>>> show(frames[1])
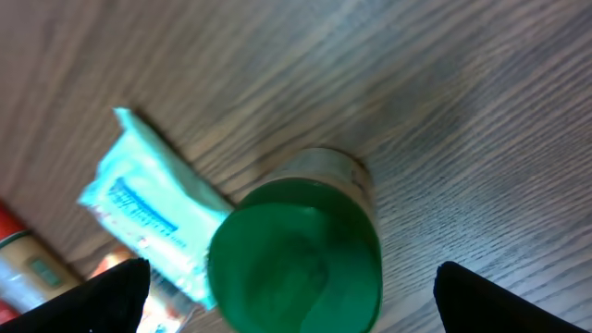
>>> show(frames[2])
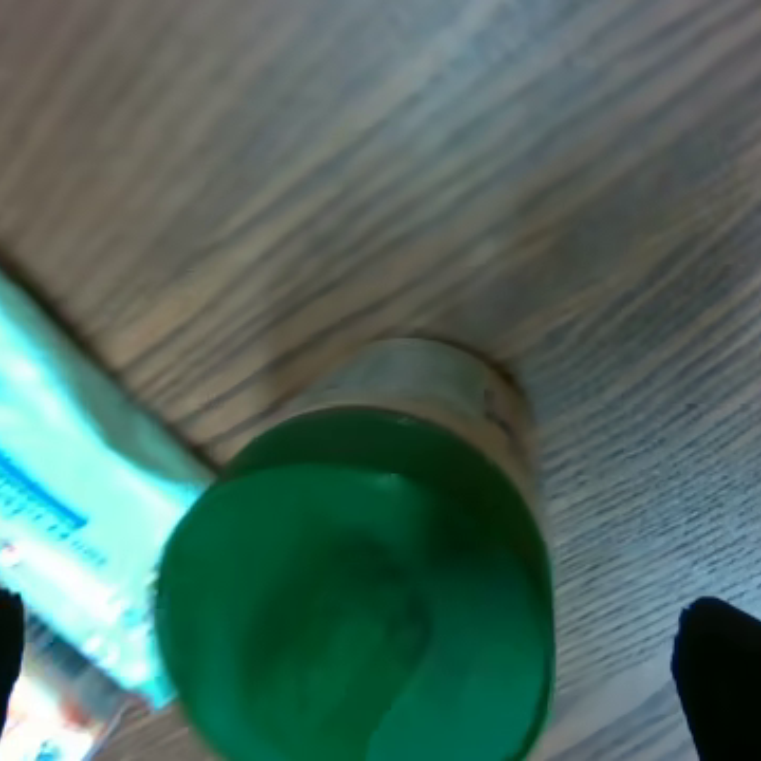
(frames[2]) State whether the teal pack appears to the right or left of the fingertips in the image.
left
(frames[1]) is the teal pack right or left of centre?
left
